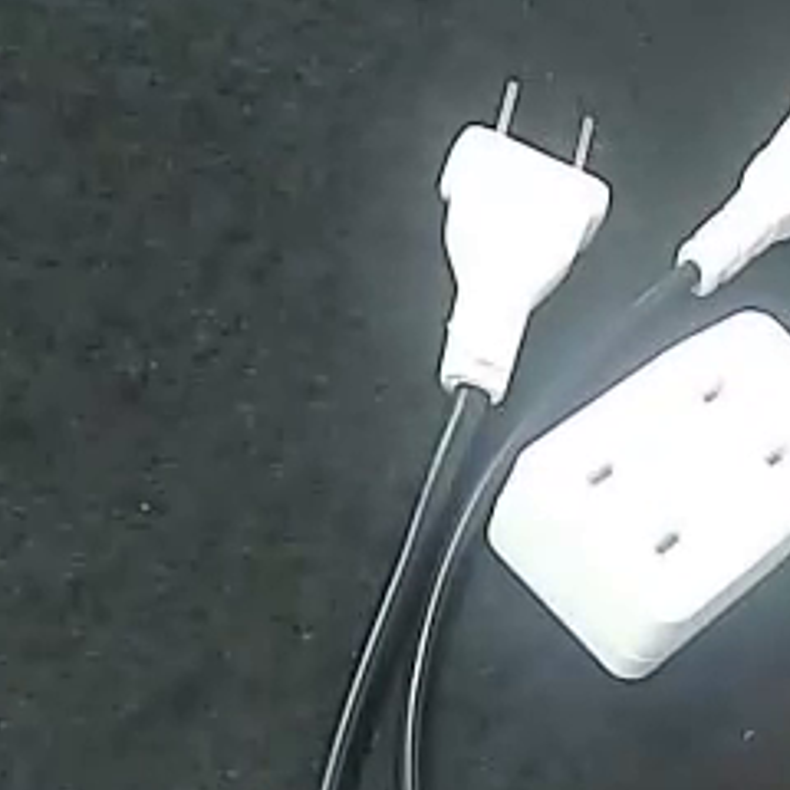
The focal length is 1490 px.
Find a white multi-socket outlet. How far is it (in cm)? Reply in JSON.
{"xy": [686, 478], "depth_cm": 18.7}
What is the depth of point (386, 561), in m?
0.194
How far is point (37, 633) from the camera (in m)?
0.180
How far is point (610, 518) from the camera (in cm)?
18.2
